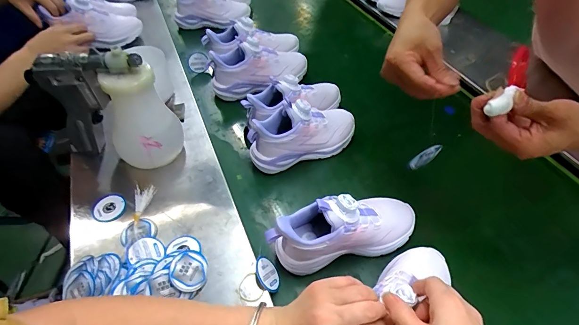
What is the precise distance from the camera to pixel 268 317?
1.155 feet

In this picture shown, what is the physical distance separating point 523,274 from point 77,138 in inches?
28.32

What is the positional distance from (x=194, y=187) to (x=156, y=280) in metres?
0.17

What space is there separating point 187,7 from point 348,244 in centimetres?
69.6

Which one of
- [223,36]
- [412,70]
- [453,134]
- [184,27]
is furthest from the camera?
[184,27]

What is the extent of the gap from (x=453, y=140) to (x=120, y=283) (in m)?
0.60

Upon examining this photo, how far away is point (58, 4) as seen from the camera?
69.5cm

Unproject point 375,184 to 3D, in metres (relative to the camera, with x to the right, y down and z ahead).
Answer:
(0.150, 0.039, 0.584)

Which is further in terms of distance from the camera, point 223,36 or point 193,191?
point 223,36

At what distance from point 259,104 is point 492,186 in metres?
0.43

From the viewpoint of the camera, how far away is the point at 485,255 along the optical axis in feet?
1.63

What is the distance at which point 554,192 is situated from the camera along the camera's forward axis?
557 millimetres

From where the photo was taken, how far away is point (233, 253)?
1.531ft

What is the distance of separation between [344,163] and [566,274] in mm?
359

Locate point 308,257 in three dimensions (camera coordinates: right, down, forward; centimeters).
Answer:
(2.5, 12.7, 44.4)

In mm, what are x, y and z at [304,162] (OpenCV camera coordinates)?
(27, 0, 604)

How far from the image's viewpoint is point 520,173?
23.04 inches

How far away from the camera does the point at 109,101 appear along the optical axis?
1.611 feet

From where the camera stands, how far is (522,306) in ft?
1.49

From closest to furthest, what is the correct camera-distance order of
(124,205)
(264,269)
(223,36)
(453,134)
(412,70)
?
(412,70)
(264,269)
(124,205)
(453,134)
(223,36)

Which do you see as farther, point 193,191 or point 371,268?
point 193,191

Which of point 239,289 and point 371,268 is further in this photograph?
point 371,268

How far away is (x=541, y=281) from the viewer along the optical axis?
0.47 m
